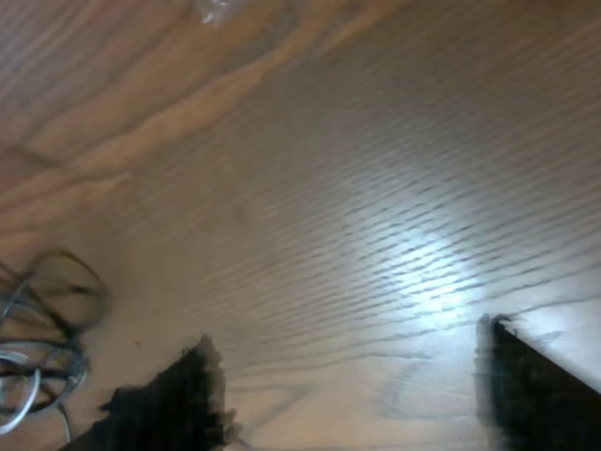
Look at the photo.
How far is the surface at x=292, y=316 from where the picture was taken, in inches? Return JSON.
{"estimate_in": 10.2}
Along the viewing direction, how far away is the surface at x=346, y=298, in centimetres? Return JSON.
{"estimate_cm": 24.0}
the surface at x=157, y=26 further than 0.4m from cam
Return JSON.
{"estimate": false}
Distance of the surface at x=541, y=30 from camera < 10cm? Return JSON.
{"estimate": false}
